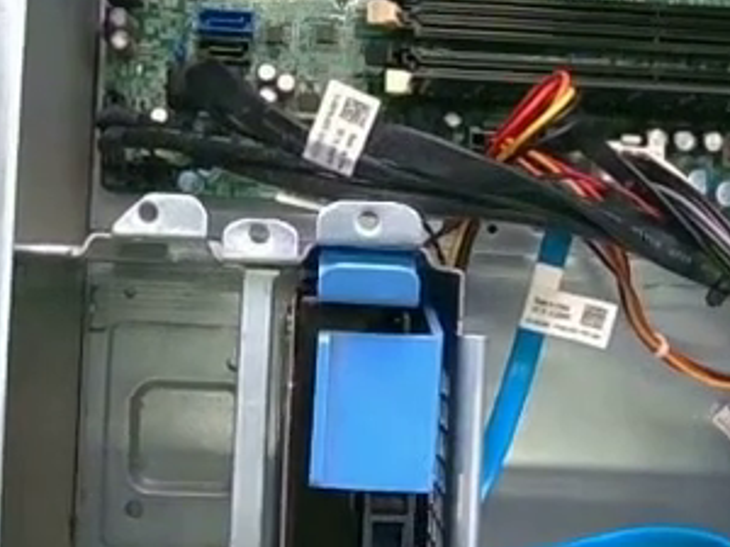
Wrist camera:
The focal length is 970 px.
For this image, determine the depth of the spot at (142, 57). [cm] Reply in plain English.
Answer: The spot at (142, 57) has a depth from the camera of 29.6 cm.
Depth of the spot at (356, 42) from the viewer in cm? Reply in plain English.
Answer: The depth of the spot at (356, 42) is 29.9 cm.
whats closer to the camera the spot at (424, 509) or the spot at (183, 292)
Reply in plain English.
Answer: Weighing the spot at (424, 509) against the spot at (183, 292) for camera distance, the nearer is the spot at (424, 509).
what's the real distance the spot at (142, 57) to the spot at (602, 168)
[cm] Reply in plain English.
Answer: Going straight from the spot at (142, 57) to the spot at (602, 168) covers 14.3 cm.
